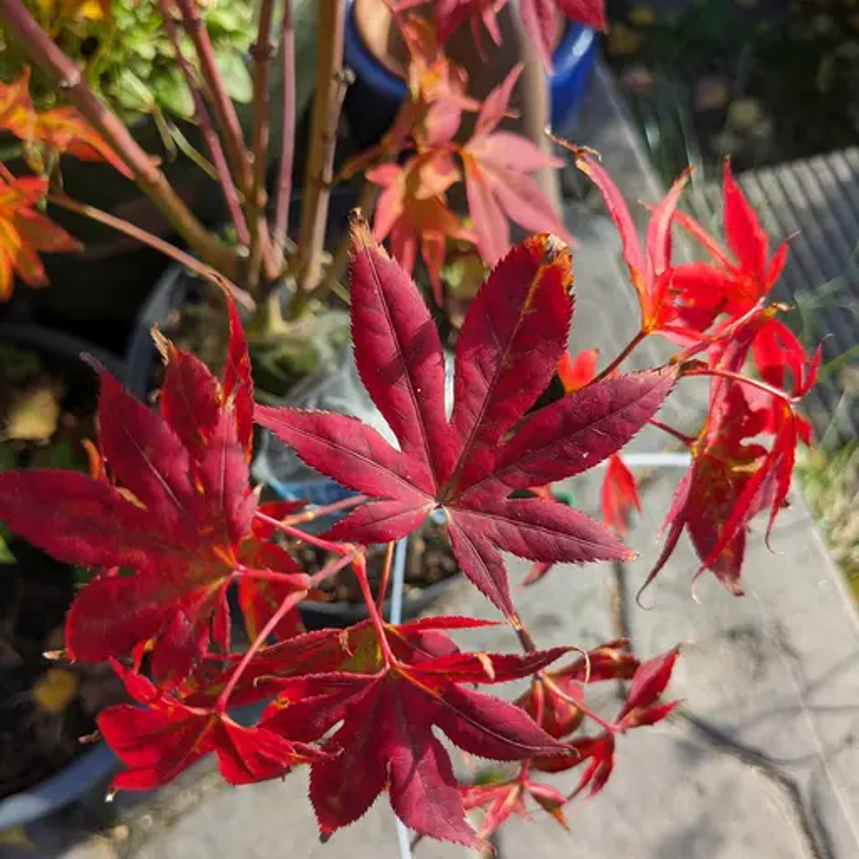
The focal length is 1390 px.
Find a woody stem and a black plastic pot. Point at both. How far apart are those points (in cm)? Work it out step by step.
Woody stem: pixel (153, 244), depth: about 60.8 cm
Black plastic pot: pixel (361, 611), depth: about 64.7 cm
Difference in the image plane: about 18.8 cm
Depth difference = 64.7 - 60.8 = 3.9 cm
Total distance = sqrt(difference in the image plane^2 + depth difference^2) = sqrt(18.8^2 + 3.9^2) = 19.2 cm
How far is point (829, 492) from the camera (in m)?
0.79
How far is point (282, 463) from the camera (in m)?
0.67
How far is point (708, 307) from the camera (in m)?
0.49
